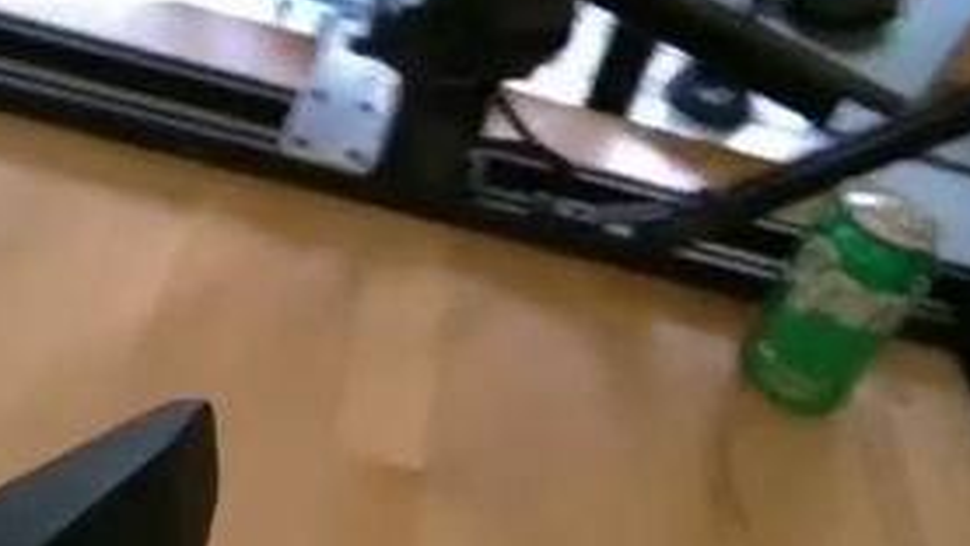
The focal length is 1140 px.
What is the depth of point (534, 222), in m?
0.667
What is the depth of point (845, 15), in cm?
88.6
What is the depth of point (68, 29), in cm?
68.5
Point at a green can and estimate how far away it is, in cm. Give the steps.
Pixel: (842, 295)
Endpoints: (782, 408), (903, 198)
Size in the image = sqrt((903 - 782)^2 + (408 - 198)^2) = 242 px
True size: about 12.8 cm
Distance from the camera = focal length * true size / size in the image = 1140 * 12.8 / 242 = 60.3 cm
